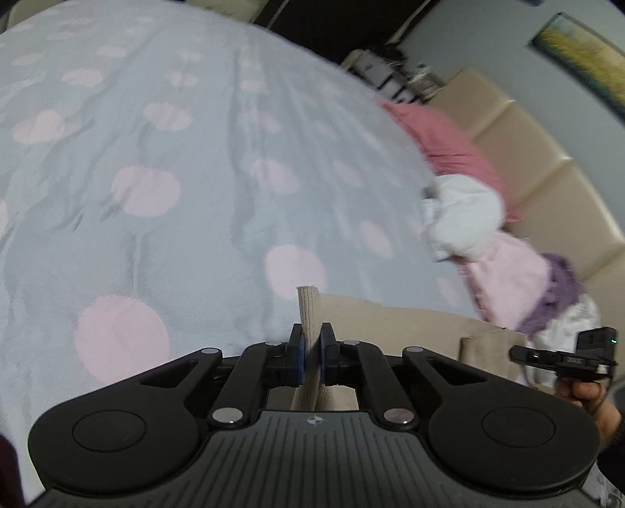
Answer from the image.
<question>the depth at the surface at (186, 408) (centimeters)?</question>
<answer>approximately 6.0 centimeters</answer>
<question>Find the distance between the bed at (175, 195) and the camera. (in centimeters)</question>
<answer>approximately 23.6 centimeters</answer>
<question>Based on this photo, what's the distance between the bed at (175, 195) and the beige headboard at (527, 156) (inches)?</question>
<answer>approximately 52.3 inches</answer>
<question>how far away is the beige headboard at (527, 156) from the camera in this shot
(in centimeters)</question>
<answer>approximately 95.8 centimeters</answer>
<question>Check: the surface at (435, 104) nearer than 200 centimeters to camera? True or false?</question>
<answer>true</answer>
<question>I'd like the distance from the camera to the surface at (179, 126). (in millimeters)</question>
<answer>approximately 287 millimeters</answer>
